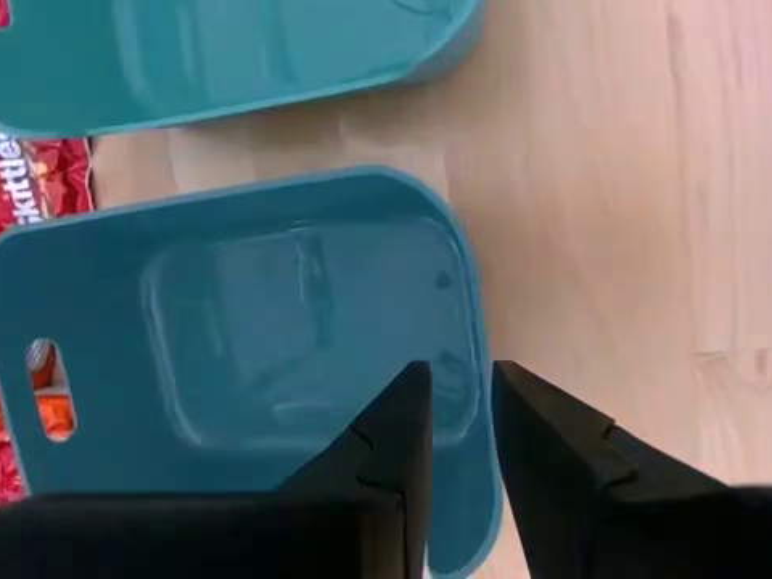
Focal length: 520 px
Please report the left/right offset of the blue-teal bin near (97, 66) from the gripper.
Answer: left 15.5 cm
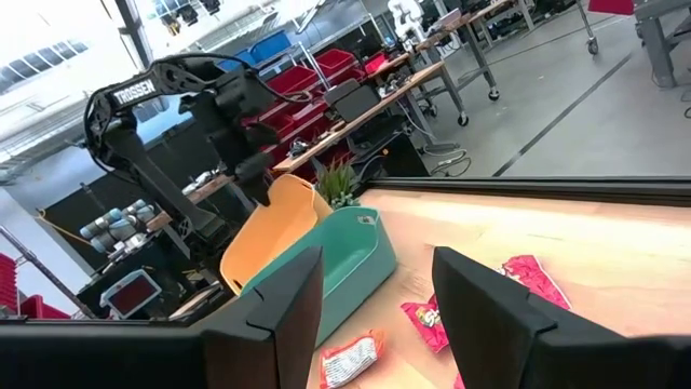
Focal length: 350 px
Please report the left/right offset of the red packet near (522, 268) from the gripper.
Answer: right 15.6 cm
